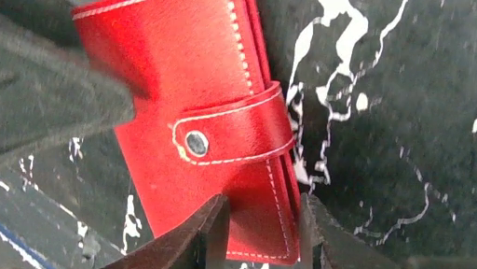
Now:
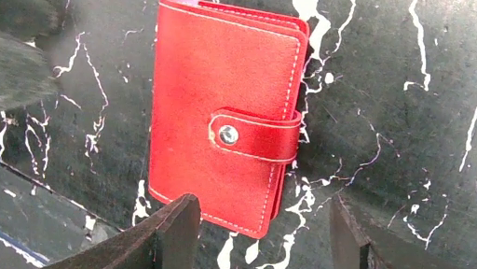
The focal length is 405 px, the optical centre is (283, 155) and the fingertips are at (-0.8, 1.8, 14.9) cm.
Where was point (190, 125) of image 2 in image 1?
[159, 149]
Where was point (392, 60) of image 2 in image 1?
[459, 86]
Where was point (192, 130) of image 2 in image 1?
[163, 154]
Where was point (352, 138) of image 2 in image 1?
[390, 186]
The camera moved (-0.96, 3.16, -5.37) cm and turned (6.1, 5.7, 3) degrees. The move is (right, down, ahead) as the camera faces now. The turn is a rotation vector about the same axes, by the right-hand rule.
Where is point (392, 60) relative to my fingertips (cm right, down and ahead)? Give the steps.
In image 1: (459, 86)
Lens distortion: small
Without the rotation = (459, 86) rotated by (-6.1, -5.7, -3) degrees = (408, 124)
Disparity in y = 124 - 60 = 64 px
Pixels from centre = 124 - 155 = -31 px
Depth = (focal length * move down - pixels from centre * move ahead) / disparity = (405 * 3.16 - (-31) * (-5.37)) / 64 = (1279.8 - 166.47) / 64 = 1113.33 / 64 = 17.4 cm
Right of the camera = (x - centre x) * depth / focal length = (392 - 283) * 17.4 / 405 = 4.7 cm
Down from the camera = (y - centre y) * depth / focal length = (60 - 155) * 17.4 / 405 = -4.1 cm
Offset = (right, down, depth) - fingertips = (4.7, -4.1, 17.4) - (-0.8, 1.8, 14.9) = (5.5, -5.9, 2.5) cm
If I closed now, would that point be between the fingertips? no
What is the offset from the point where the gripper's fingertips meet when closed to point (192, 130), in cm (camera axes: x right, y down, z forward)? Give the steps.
In image 1: (163, 154)
Lens distortion: small
Without the rotation = (163, 154) rotated by (-6.1, -5.7, -3) degrees = (118, 206)
Disparity in y = 206 - 130 = 76 px
Pixels from centre = 206 - 155 = 51 px
Depth = (focal length * move down - pixels from centre * move ahead) / disparity = (405 * 3.16 - 51 * (-5.37)) / 76 = (1279.8 - (-273.87)) / 76 = 1553.67 / 76 = 20.4 cm
Right of the camera = (x - centre x) * depth / focal length = (192 - 283) * 20.4 / 405 = -4.6 cm
Down from the camera = (y - centre y) * depth / focal length = (130 - 155) * 20.4 / 405 = -1.3 cm
Offset = (right, down, depth) - fingertips = (-4.6, -1.3, 20.4) - (-0.8, 1.8, 14.9) = (-3.8, -3.1, 5.5) cm
If I closed now, would that point be between the fingertips? no
